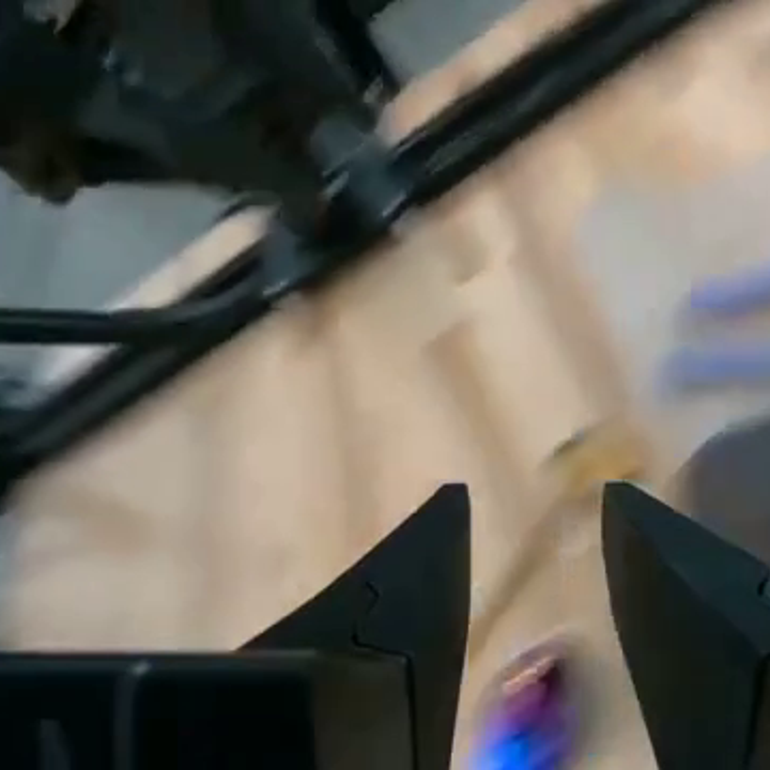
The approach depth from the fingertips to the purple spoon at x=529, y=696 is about 11 cm.
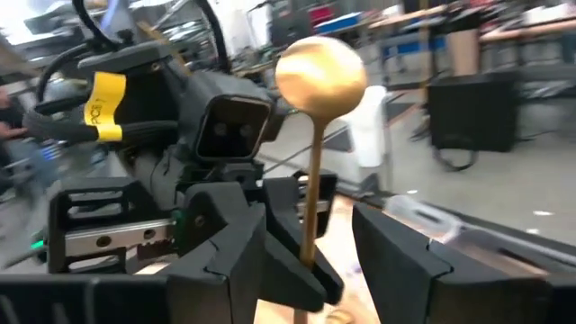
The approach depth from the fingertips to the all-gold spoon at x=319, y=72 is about 3 cm.
